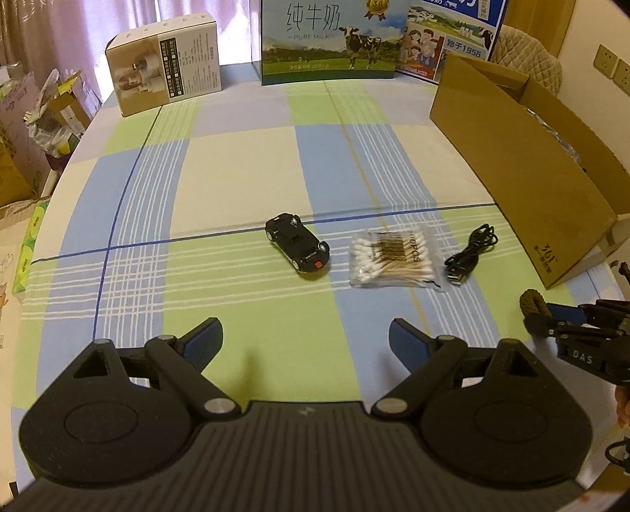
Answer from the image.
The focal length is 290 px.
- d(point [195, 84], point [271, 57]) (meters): 0.136
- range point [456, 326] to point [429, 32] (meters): 0.566
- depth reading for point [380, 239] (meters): 0.254
